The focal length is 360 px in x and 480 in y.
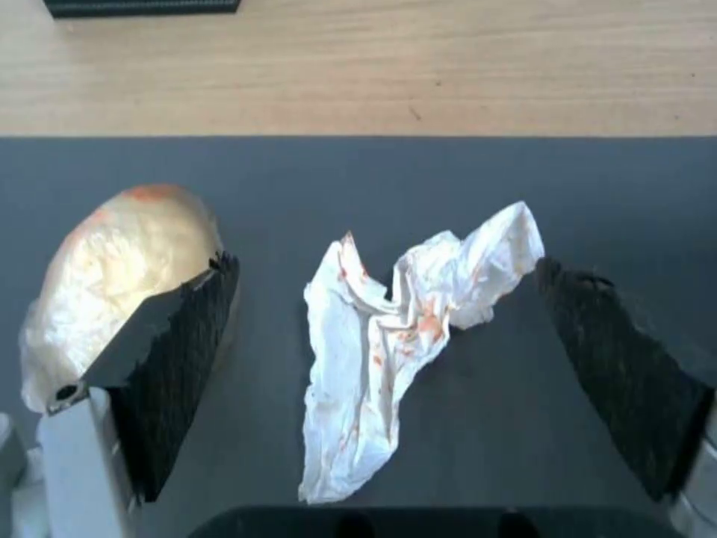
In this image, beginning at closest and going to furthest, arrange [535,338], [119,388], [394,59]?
[119,388]
[535,338]
[394,59]

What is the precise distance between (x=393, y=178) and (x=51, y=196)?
0.24 meters

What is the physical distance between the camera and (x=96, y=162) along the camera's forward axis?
264mm

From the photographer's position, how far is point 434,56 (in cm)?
30.7

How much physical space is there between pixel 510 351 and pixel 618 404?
0.323 ft

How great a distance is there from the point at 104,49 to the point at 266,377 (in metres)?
0.32

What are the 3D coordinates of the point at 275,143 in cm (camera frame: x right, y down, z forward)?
(-6.0, -6.7, 26.3)

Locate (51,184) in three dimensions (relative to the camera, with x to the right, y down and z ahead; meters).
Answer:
(-0.218, -0.044, 0.256)

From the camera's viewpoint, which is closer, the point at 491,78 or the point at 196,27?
the point at 491,78

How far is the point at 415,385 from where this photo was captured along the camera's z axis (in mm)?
178

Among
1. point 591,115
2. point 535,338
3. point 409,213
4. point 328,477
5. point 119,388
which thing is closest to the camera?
point 119,388

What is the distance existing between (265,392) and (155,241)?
0.239ft

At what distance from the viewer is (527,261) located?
14.6 centimetres

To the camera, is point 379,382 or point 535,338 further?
point 535,338

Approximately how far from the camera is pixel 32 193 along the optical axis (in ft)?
0.83

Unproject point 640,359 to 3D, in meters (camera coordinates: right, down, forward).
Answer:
(0.063, 0.016, 0.081)

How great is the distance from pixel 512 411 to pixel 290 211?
0.15 meters

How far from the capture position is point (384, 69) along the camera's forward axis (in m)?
0.30

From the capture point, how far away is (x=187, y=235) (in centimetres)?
17.0

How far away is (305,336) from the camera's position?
192mm

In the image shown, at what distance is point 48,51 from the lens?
34.6 cm

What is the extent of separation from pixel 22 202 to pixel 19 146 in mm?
55

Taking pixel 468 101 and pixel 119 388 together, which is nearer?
pixel 119 388
